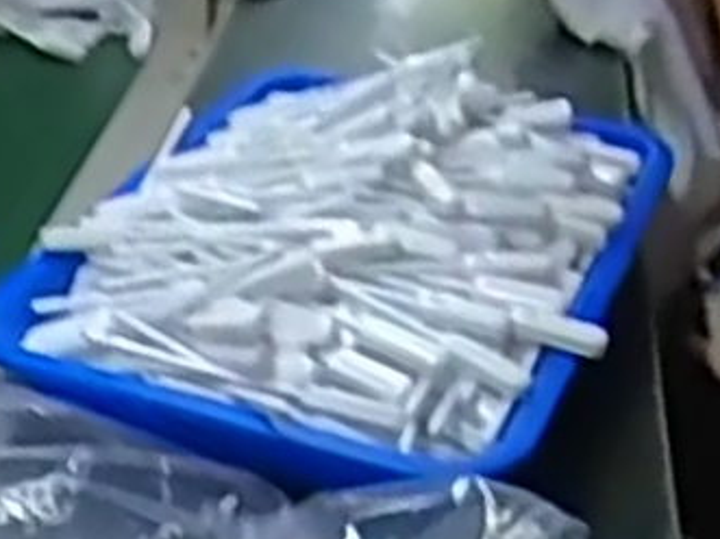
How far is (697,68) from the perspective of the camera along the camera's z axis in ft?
3.663

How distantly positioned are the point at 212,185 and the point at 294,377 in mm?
150

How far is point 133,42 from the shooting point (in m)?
1.073

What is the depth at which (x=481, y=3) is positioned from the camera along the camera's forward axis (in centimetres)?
118.4

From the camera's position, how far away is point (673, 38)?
3.617ft

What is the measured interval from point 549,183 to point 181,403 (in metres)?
0.247

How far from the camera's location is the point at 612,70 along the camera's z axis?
1.097 metres

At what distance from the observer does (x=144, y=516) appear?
1.950ft

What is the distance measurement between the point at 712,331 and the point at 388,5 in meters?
0.354

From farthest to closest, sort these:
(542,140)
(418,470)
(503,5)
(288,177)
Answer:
(503,5)
(542,140)
(288,177)
(418,470)

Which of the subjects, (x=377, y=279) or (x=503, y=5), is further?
(x=503, y=5)

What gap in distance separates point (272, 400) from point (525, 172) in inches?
8.89

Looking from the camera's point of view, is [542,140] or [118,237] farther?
[542,140]

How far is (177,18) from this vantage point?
42.50 inches

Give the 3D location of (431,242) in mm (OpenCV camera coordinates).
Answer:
(34, -13, 713)

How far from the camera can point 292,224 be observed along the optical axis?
2.336 feet

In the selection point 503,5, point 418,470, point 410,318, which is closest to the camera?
point 418,470

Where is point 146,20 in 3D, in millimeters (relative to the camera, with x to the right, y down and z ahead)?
(-156, -182, 1083)

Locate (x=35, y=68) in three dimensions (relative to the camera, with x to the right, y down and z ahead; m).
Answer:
(-0.225, -0.140, 1.025)

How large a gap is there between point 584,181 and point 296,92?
18.6 cm

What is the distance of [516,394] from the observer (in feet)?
2.101

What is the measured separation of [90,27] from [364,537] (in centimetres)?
62.8

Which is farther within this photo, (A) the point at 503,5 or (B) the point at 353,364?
(A) the point at 503,5
